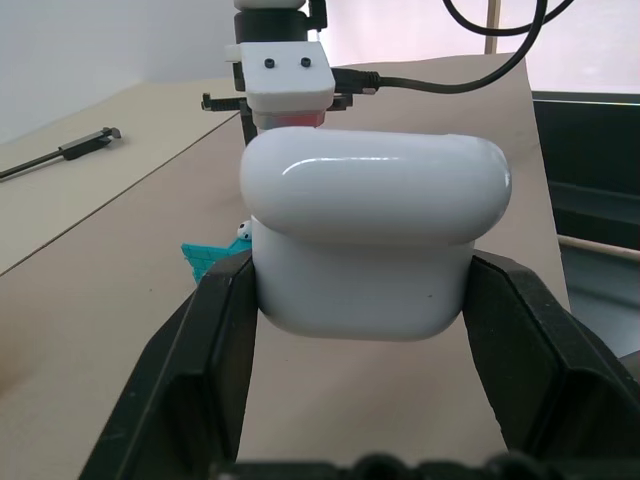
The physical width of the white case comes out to forty-six millimetres.
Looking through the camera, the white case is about seventy-six millimetres away.
